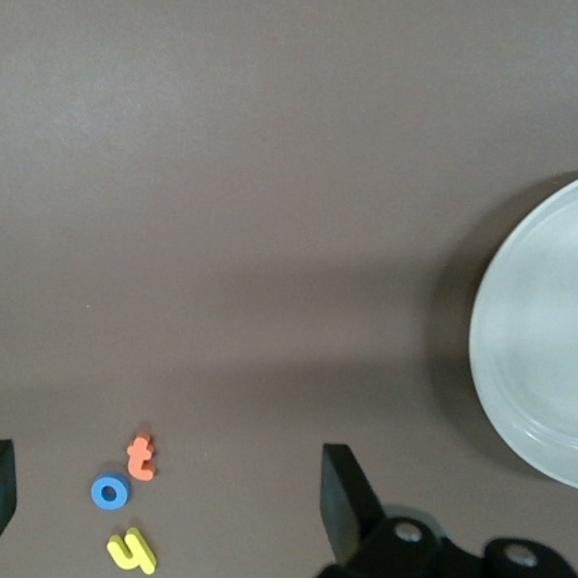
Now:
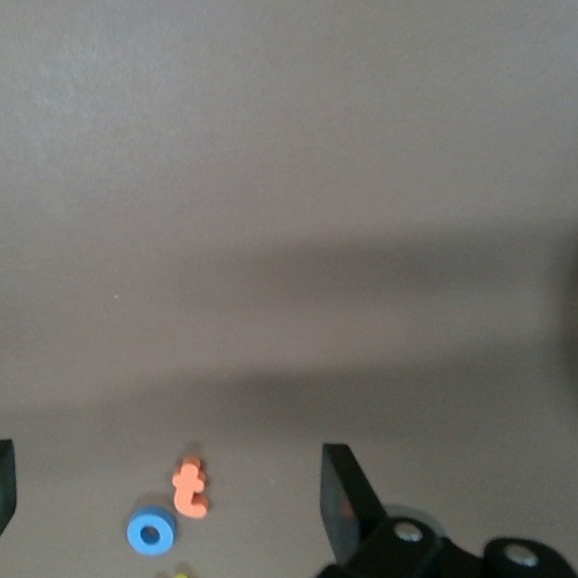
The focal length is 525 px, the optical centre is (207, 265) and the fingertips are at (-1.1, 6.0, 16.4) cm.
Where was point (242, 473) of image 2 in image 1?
[182, 446]
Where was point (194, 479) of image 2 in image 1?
[143, 450]
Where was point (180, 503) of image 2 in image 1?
[132, 468]
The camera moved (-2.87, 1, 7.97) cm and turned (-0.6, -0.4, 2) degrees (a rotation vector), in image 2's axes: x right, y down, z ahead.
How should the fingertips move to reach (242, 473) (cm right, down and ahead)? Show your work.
Match in image 1: (182, 446)
Lens distortion: small
Corrected for the turn = (182, 446) rotated by (0.6, 0.4, -2) degrees = (192, 441)
Shift in x = 192 - 242 = -50 px
Pixels from centre = 192 - 207 = -15 px
Depth = (focal length × move right - pixels from centre × move ahead) / shift = (525 × (-2.87) - (-15) × 7.97) / (-50) = (-1506.75 - (-119.55)) / (-50) = -1387.2 / (-50) = 27.7 cm
Right of the camera = (x - centre x) × depth / focal length = (242 - 207) × 27.7 / 525 = 1.8 cm
Down from the camera = (y - centre y) × depth / focal length = (473 - 265) × 27.7 / 525 = 11.0 cm
Offset = (right, down, depth) - fingertips = (1.8, 11.0, 27.7) - (-1.1, 6.0, 16.4) = (2.9, 5.0, 11.3) cm
If I closed now, would that point be between the fingertips? no
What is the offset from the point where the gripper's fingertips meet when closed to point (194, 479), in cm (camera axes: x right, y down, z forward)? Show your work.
Match in image 1: (143, 450)
Lens distortion: small
Corrected for the turn = (143, 450) rotated by (0.6, 0.4, -2) degrees = (153, 446)
Shift in x = 153 - 194 = -41 px
Pixels from centre = 153 - 207 = -54 px
Depth = (focal length × move right - pixels from centre × move ahead) / shift = (525 × (-2.87) - (-54) × 7.97) / (-41) = (-1506.75 - (-430.38)) / (-41) = -1076.37 / (-41) = 26.3 cm
Right of the camera = (x - centre x) × depth / focal length = (194 - 207) × 26.3 / 525 = -0.7 cm
Down from the camera = (y - centre y) × depth / focal length = (479 - 265) × 26.3 / 525 = 10.7 cm
Offset = (right, down, depth) - fingertips = (-0.7, 10.7, 26.3) - (-1.1, 6.0, 16.4) = (0.4, 4.7, 9.9) cm
If I closed now, would that point be between the fingertips? no
